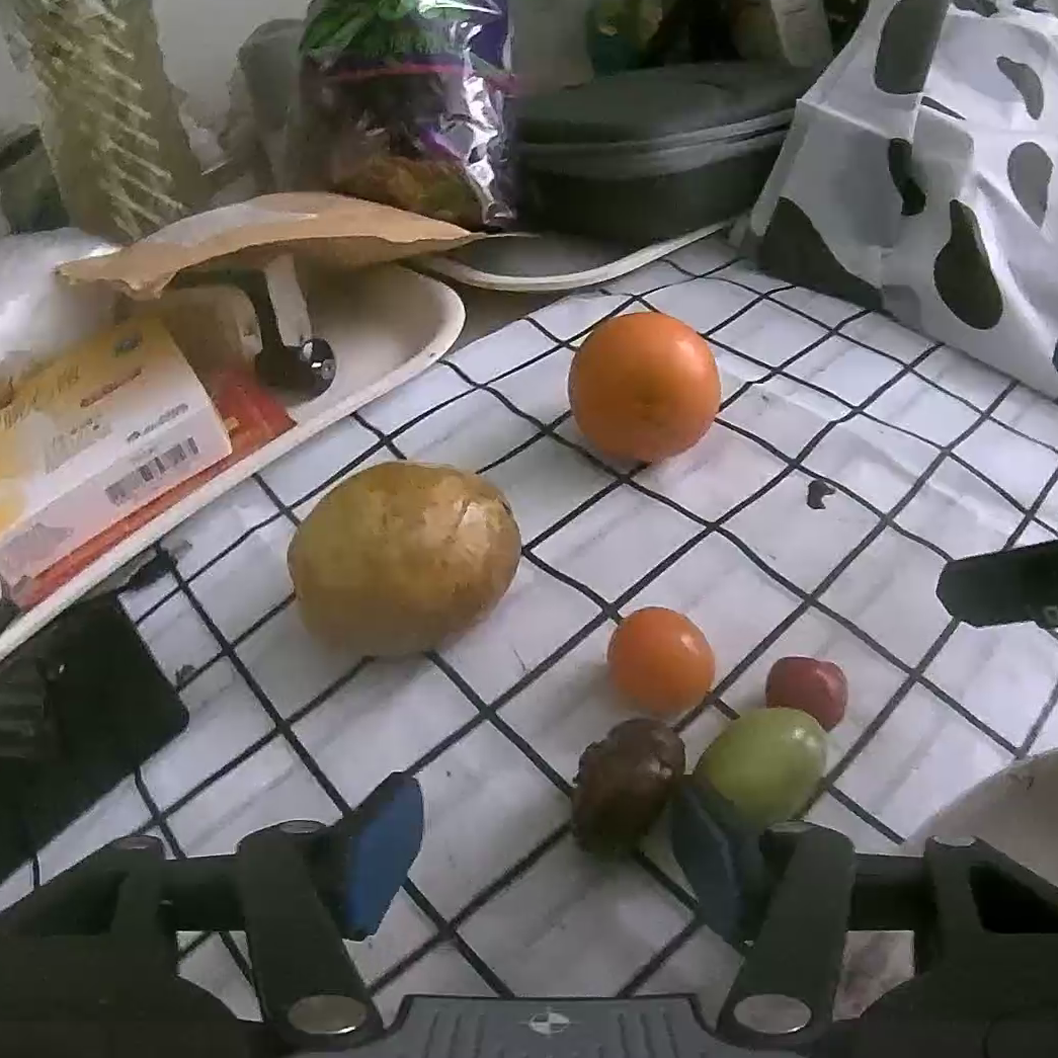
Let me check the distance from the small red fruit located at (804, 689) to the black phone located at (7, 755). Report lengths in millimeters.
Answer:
241 mm.
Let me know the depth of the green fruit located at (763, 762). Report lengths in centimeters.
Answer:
16.4 cm.
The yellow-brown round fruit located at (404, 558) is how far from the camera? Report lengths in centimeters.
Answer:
18.5 cm.
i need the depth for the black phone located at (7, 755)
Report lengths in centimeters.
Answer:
19.5 cm.
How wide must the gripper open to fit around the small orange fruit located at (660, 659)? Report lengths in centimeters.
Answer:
2.7 cm.
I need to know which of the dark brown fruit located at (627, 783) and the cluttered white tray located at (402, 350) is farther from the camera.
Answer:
The cluttered white tray.
